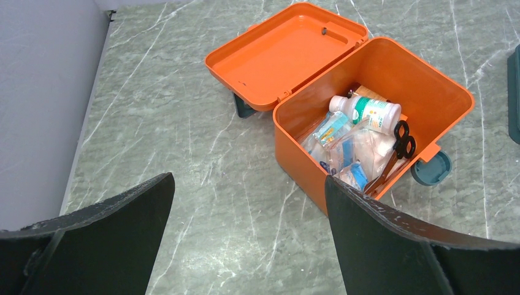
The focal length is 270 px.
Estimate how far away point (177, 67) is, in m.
0.53
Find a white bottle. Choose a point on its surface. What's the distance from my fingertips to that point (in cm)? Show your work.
Where the fingertips would meet: pixel (248, 180), depth ~ 14.9 cm
White bottle: pixel (358, 107), depth ~ 38.8 cm
Forward = object depth - fingertip depth = 38.8 - 14.9 = 23.9 cm
Right of the fingertips ~ 15.2 cm
Down from the fingertips ~ -7.9 cm
Straight-line distance = sqrt(forward**2 + right**2 + down**2) = sqrt(23.9**2 + 15.2**2 + (-7.9)**2) = 29.4 cm
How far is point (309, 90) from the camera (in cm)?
35.4
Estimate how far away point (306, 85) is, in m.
0.34
